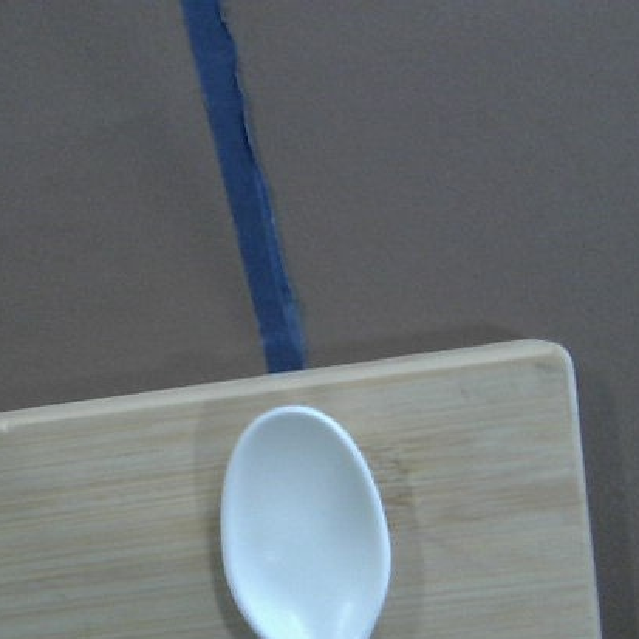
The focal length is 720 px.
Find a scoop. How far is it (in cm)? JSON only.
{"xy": [305, 540], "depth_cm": 14.3}
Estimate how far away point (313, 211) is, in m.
0.160
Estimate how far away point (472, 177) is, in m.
0.159
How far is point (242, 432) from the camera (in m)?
0.148
